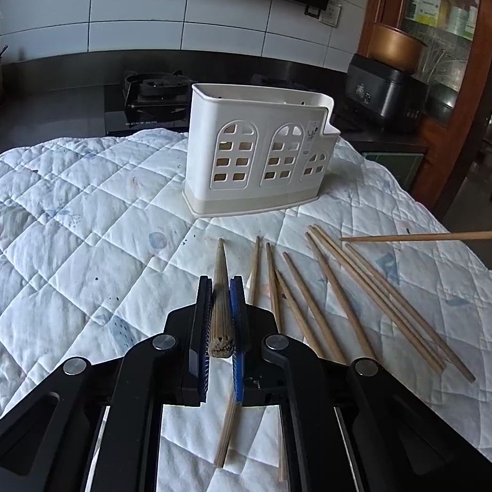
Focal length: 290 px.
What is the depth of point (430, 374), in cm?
19.6
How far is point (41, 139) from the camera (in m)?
0.507
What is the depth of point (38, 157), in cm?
40.4
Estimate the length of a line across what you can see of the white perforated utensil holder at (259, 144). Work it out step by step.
Physical size ≈ 15.9 cm
Edges: (258, 211), (266, 87)
Size in the image = √((266 − 258)² + (211 − 87)²) = 124 px
